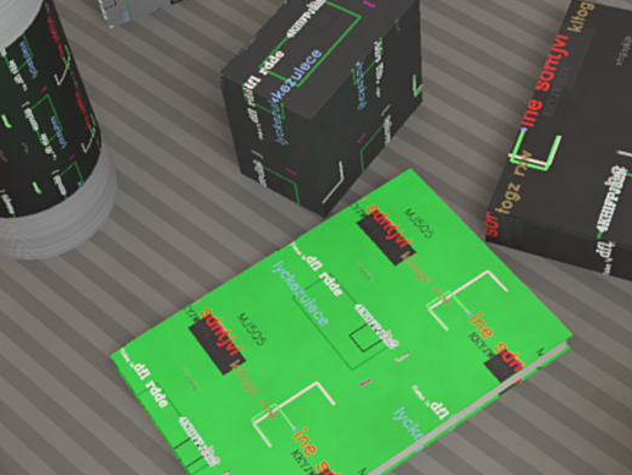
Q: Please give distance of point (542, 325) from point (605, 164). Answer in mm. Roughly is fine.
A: 95 mm.
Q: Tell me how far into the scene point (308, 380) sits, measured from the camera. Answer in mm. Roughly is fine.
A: 606 mm.
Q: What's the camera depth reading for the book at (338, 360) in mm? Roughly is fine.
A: 611 mm.
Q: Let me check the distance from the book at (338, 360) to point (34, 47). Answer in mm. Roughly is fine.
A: 209 mm.
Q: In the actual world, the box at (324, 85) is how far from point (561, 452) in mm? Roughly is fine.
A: 211 mm.
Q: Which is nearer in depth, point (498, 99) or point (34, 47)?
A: Point (34, 47).
